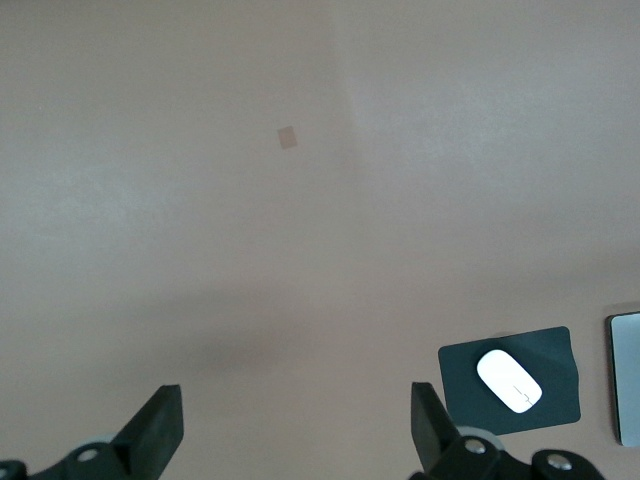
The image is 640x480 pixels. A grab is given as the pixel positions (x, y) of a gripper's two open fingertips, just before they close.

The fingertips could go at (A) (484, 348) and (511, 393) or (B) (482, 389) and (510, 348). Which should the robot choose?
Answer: B

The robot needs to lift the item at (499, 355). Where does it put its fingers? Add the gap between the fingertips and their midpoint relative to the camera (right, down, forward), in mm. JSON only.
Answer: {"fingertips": [[486, 393], [523, 360]], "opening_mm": 78, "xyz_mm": [286, 209, 605]}

